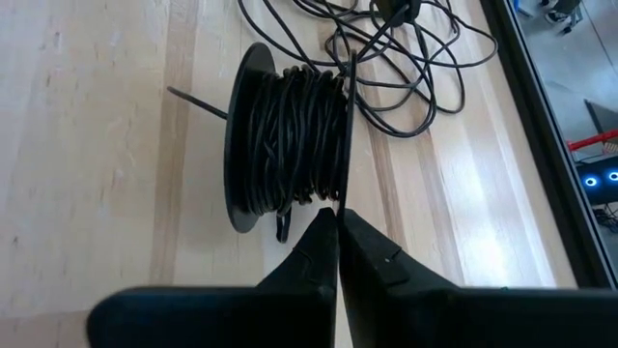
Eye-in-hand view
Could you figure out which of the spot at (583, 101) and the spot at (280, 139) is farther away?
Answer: Checking the spot at (583, 101) against the spot at (280, 139), the farther from the camera turns out to be the spot at (583, 101).
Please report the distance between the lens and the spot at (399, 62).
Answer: Looking through the camera, the spot at (399, 62) is about 23.6 centimeters away.
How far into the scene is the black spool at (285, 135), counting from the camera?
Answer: The photo places the black spool at (285, 135) at a depth of 10.3 centimeters.
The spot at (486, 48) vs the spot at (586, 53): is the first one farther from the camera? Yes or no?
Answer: no
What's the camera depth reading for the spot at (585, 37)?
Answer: Seen from the camera, the spot at (585, 37) lies at a depth of 329.6 centimeters.
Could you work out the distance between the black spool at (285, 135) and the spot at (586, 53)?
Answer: The vector from the black spool at (285, 135) to the spot at (586, 53) has a length of 431.7 centimeters.
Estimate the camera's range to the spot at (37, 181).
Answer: The camera is separated from the spot at (37, 181) by 10.8 centimeters.
